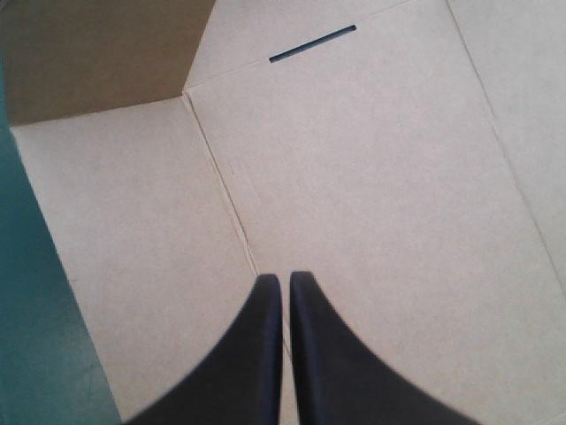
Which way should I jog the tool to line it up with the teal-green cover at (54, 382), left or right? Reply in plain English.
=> To center on the teal-green cover at (54, 382), the arm must translate left.
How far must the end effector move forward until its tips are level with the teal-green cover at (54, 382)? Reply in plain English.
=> Projected onto the approach axis, the distance from the fingertips to the teal-green cover at (54, 382) comes to 12 cm.
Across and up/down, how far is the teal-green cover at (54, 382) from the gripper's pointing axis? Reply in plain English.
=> To center the teal-green cover at (54, 382) on the tool axis, the gripper moves 14 cm left and 14 cm down.
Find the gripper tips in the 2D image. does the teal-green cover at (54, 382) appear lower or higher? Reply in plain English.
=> In the 2D image, the teal-green cover at (54, 382) appears lower than the gripper tips.
